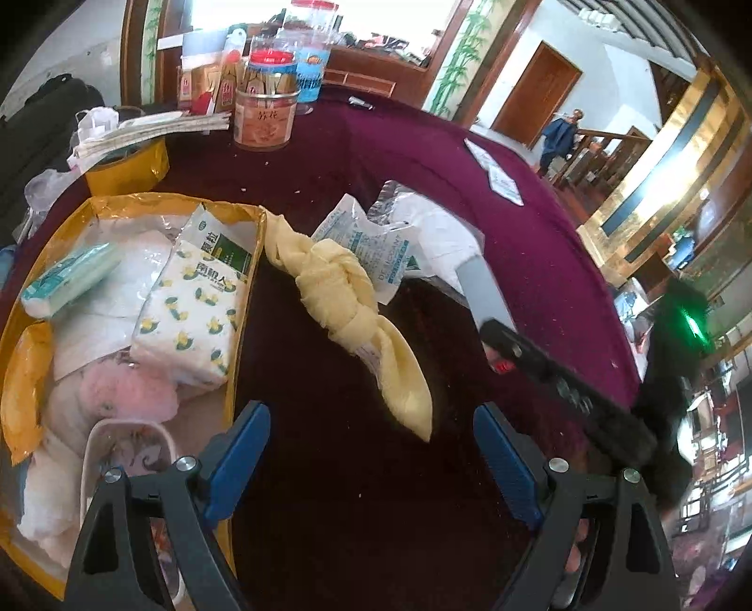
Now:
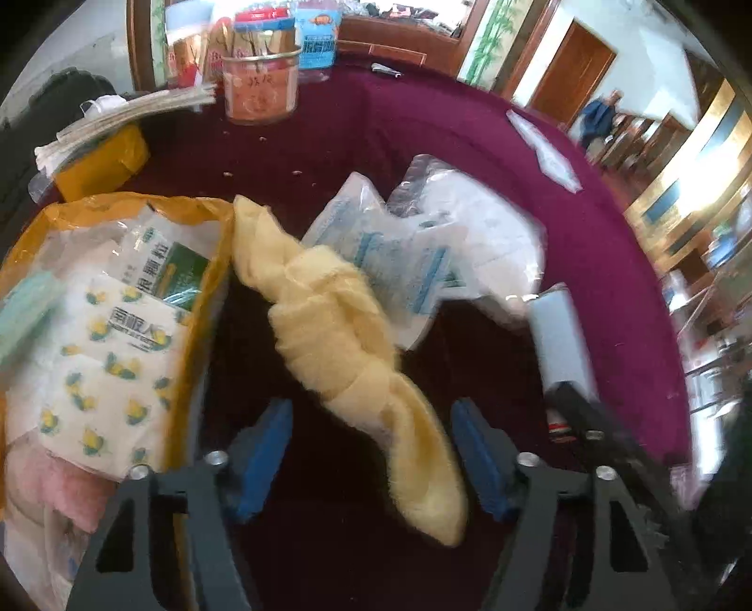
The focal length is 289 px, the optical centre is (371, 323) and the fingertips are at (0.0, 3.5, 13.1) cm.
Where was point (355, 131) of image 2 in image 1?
[339, 161]
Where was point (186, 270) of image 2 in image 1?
[230, 253]
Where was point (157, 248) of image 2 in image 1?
[210, 235]
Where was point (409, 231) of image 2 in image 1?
[384, 231]
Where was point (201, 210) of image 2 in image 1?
[239, 212]
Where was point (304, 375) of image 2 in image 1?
[320, 315]
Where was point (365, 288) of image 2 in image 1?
[359, 263]
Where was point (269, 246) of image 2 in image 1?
[289, 240]
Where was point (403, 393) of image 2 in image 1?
[385, 327]
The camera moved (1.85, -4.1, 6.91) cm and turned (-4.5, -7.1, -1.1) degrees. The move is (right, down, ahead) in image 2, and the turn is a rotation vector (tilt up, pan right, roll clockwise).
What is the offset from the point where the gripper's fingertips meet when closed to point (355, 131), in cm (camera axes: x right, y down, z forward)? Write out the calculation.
In image 1: (339, 161)
Lens distortion: too large to triangulate
Depth by eye ≈ 24.5 cm
Right of the camera ≈ -1.6 cm
Down from the camera ≈ -19.4 cm
From the fingertips = (right, down, depth) − fingertips = (-1.6, -19.4, 24.5) − (0.0, 3.5, 13.1) = (-1.6, -22.9, 11.4) cm
Between the fingers? no
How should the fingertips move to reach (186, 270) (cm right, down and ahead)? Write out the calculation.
In image 1: (230, 253)
Lens distortion: too large to triangulate
Depth by eye ≈ 12.8 cm
Right of the camera ≈ -9.7 cm
Down from the camera ≈ -2.8 cm
From the fingertips = (right, down, depth) − fingertips = (-9.7, -2.8, 12.8) − (0.0, 3.5, 13.1) = (-9.7, -6.3, -0.3) cm
Between the fingers? no
